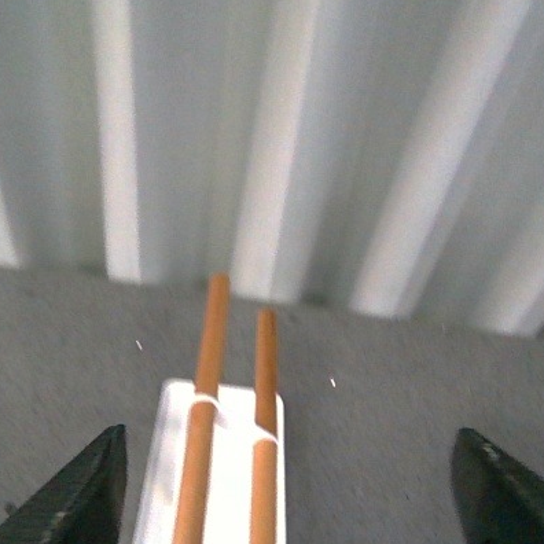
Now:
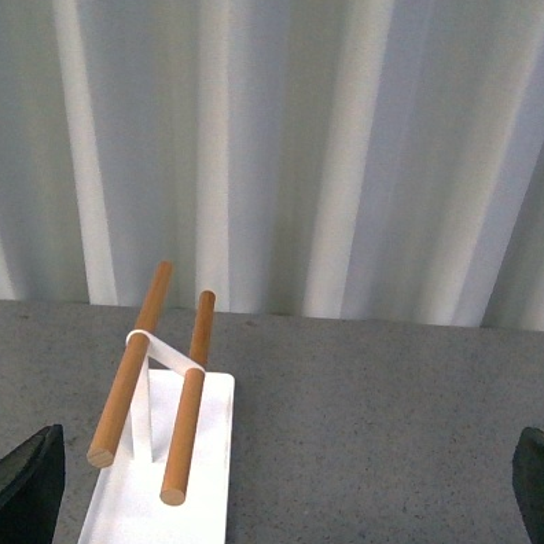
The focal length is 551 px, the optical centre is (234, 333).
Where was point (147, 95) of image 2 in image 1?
[200, 39]
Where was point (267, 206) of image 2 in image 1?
[330, 189]
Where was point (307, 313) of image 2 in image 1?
[354, 307]
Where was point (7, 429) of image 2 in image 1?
[19, 458]
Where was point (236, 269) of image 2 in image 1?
[284, 258]
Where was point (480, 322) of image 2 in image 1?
[538, 331]
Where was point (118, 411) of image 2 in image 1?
[194, 541]
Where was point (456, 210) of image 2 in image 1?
out of view
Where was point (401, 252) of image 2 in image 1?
[473, 250]
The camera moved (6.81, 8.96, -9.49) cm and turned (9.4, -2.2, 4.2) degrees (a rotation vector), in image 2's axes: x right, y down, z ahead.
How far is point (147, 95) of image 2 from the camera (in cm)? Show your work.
In image 1: (200, 39)
Lens distortion: small
With the camera's turn undone = (200, 39) rotated by (-9.4, 2.2, -4.2) degrees = (206, 149)
Shift in x = 206 − 147 = 59 px
Pixels from centre = 206 − 234 = -28 px
Depth = (focal length × move right − pixels from centre × move ahead) ÷ shift = (551 × 6.81 − (-28) × (-9.49)) ÷ 59 = (3752.31 − 265.72) ÷ 59 = 3486.59 ÷ 59 = 59.1 cm
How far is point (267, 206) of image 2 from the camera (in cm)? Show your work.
In image 1: (330, 189)
Lens distortion: small
With the camera's turn undone = (330, 189) rotated by (-9.4, 2.2, -4.2) degrees = (341, 274)
Shift in x = 341 − 267 = 74 px
Pixels from centre = 341 − 234 = 107 px
Depth = (focal length × move right − pixels from centre × move ahead) ÷ shift = (551 × 6.81 − 107 × (-9.49)) ÷ 74 = (3752.31 − (-1015.43)) ÷ 74 = 4767.74 ÷ 74 = 64.4 cm
